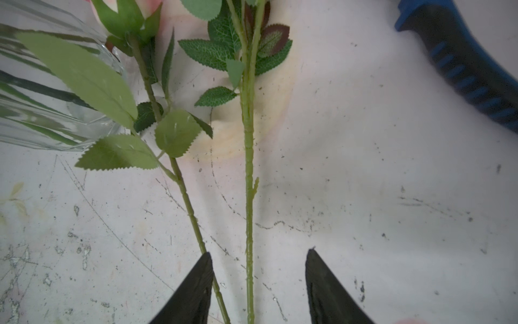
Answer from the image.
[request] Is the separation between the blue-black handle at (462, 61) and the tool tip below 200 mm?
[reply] yes
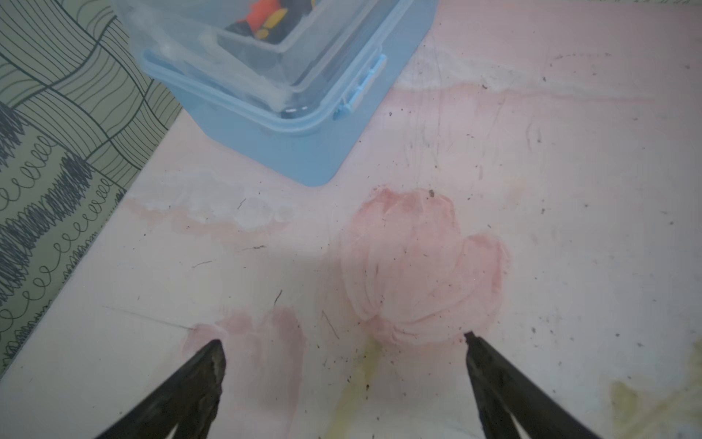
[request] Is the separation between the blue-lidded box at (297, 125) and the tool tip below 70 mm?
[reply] no
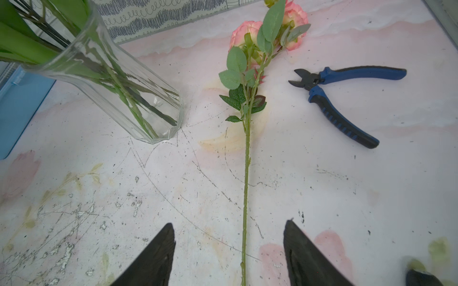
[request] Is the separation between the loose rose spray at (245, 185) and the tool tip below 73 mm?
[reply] no
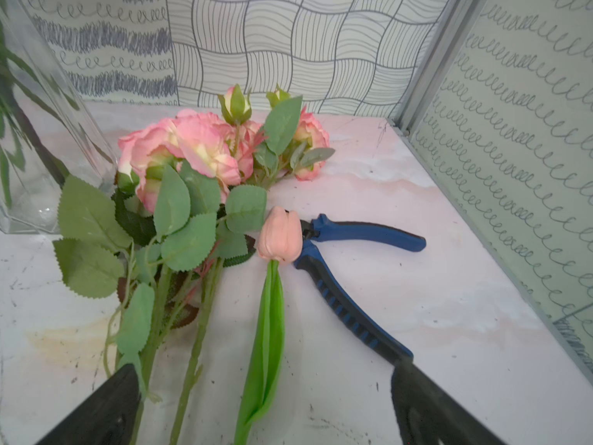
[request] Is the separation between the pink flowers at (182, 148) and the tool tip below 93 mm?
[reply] no
